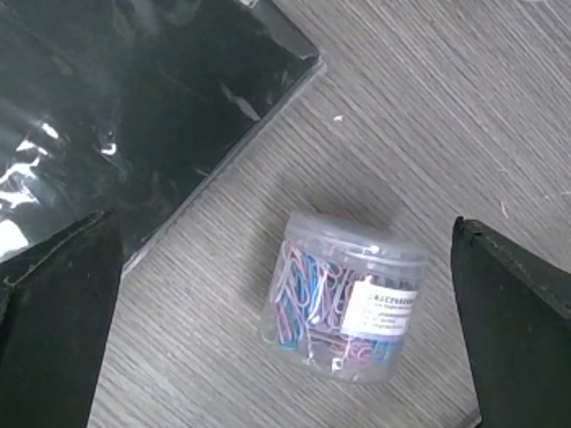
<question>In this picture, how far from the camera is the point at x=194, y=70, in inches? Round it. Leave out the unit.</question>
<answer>10</answer>
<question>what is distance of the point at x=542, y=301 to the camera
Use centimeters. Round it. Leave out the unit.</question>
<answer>10</answer>
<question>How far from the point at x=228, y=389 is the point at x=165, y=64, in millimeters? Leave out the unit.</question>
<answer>147</answer>
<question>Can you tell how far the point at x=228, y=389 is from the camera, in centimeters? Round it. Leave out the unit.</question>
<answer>30</answer>
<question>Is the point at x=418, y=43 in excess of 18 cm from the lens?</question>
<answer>yes</answer>
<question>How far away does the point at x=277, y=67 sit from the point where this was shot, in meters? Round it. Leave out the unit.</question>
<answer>0.27</answer>
